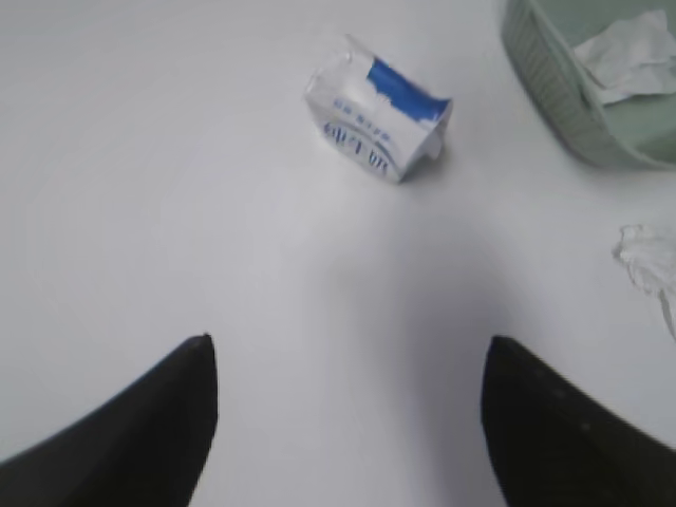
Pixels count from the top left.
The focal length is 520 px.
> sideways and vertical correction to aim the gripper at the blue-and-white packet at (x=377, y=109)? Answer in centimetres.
right by 2 centimeters, up by 4 centimeters
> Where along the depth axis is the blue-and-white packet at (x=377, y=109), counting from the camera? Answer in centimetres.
roughly 25 centimeters
